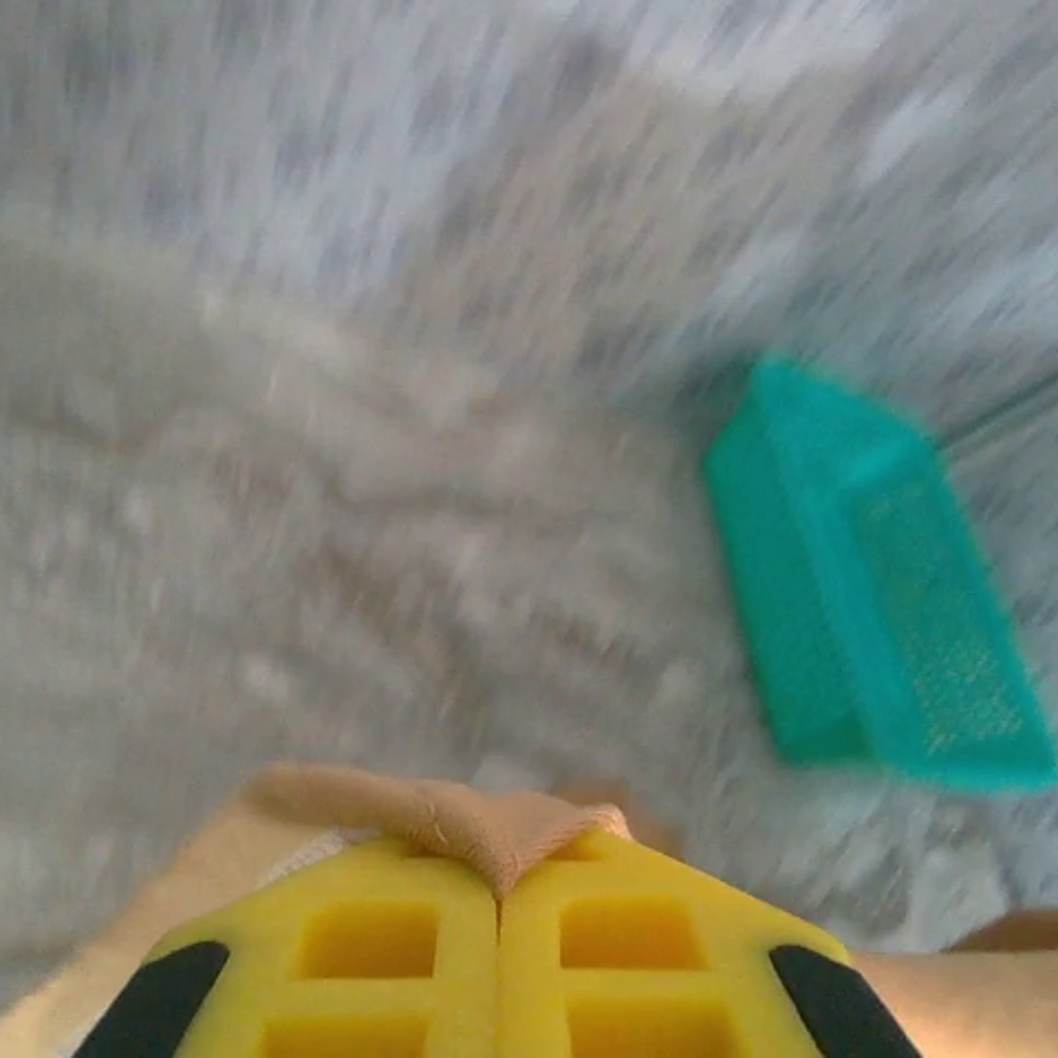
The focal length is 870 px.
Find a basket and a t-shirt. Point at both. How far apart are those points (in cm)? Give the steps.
Basket: pixel (871, 583), depth ≈ 83.3 cm
T-shirt: pixel (474, 827), depth ≈ 8.2 cm
Gap in the image plane ≈ 37.6 cm
Depth gap = 83.3 - 8.2 = 75.1 cm
Total distance = √(gap in the image plane² + depth gap²) = √(37.6² + 75.1²) = 84.0 cm
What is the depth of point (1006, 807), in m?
0.809
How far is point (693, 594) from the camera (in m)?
0.690
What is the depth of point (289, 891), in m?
0.071
